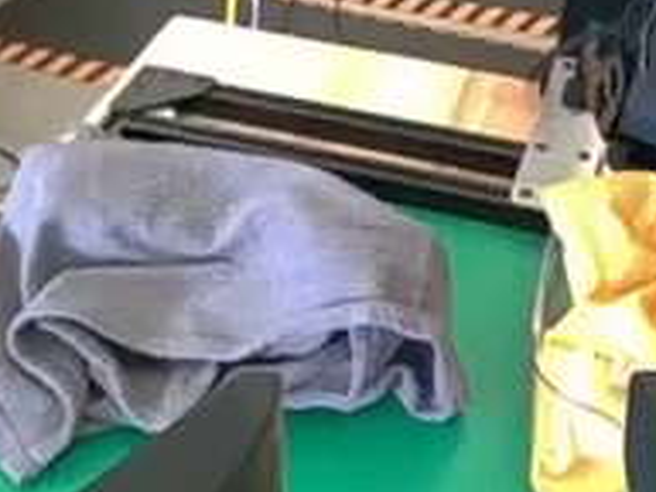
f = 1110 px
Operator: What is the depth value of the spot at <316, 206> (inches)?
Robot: roughly 24.3 in
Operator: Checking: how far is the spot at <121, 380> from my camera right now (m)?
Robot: roughly 0.594 m
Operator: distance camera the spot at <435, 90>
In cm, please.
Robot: roughly 85.7 cm
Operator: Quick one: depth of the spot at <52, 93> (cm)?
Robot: roughly 242.9 cm
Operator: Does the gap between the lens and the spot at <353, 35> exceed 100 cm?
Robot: yes
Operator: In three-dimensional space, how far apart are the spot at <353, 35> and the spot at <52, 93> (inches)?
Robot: roughly 27.2 in
